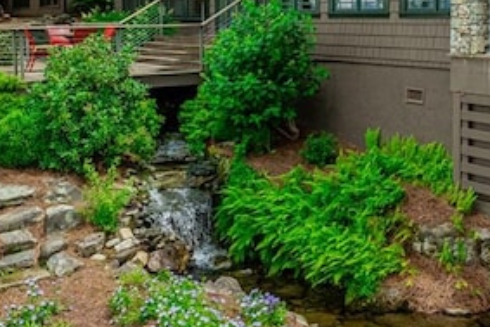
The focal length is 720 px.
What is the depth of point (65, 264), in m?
8.188
